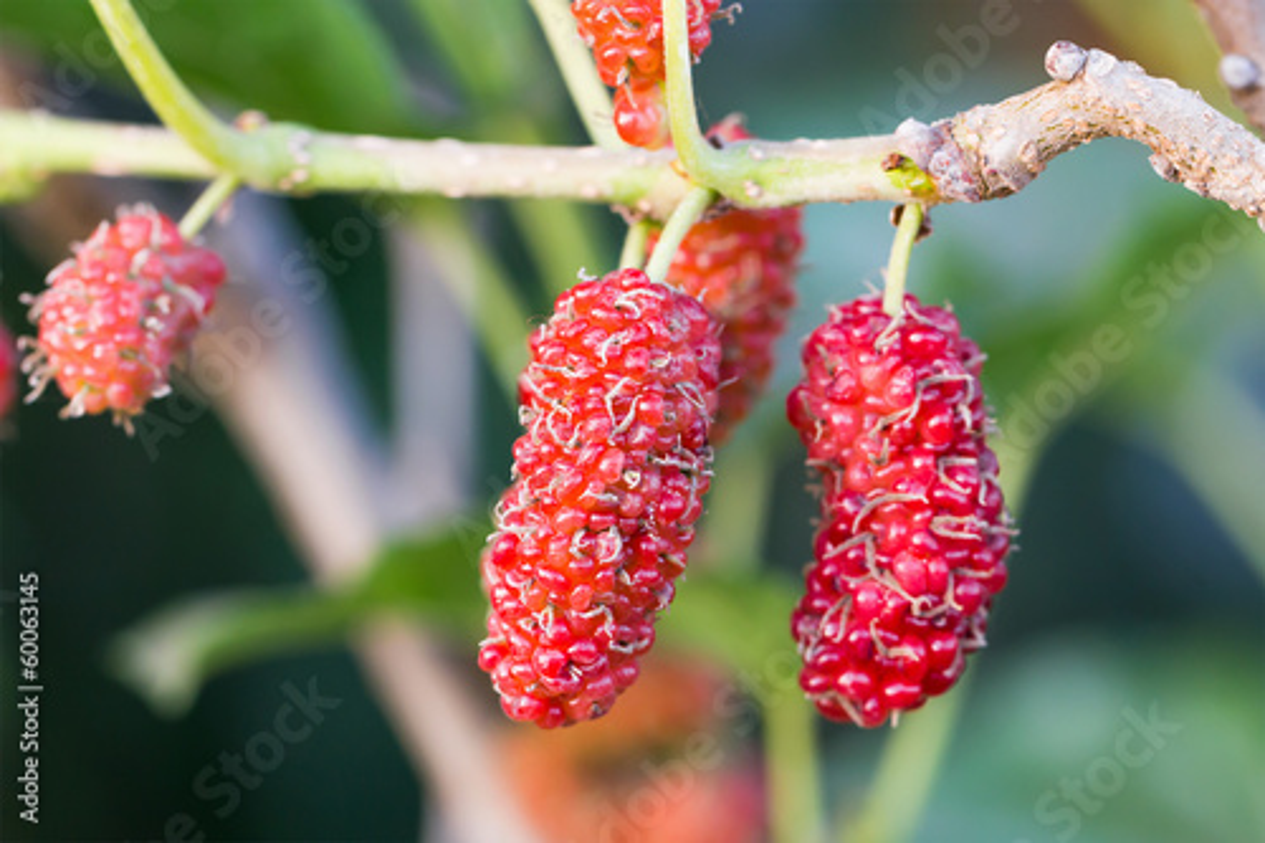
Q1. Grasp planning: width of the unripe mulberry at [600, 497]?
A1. 0.011 metres

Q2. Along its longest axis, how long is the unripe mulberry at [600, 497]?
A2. 0.026 metres

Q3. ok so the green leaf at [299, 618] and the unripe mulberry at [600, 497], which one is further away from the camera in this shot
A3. the green leaf

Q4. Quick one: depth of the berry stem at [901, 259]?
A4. 0.124 metres

